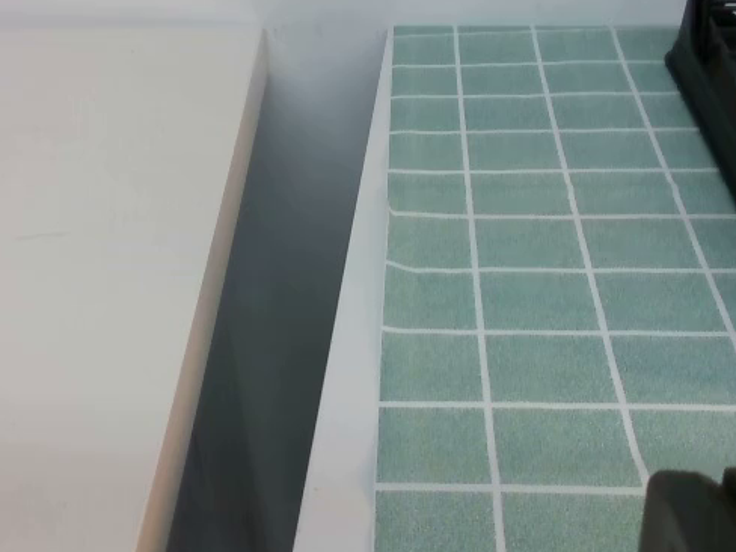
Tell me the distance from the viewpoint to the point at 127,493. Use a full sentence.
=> The point at 127,493 has a depth from the camera of 13.3 inches.
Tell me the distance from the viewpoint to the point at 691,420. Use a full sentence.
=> The point at 691,420 has a depth from the camera of 13.9 inches.
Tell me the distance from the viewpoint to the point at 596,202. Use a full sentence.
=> The point at 596,202 has a depth from the camera of 18.8 inches.
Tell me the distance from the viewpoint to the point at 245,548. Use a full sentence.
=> The point at 245,548 has a depth from the camera of 39.1 inches.
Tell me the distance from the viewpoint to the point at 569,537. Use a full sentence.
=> The point at 569,537 has a depth from the camera of 12.3 inches.
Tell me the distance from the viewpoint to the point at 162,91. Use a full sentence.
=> The point at 162,91 has a depth from the camera of 23.7 inches.
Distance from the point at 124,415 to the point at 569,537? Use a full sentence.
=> In the real scene, the point at 569,537 and the point at 124,415 are separated by 7.1 inches, point to point.
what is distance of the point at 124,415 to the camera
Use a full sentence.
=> The image puts the point at 124,415 at a depth of 14.6 inches.
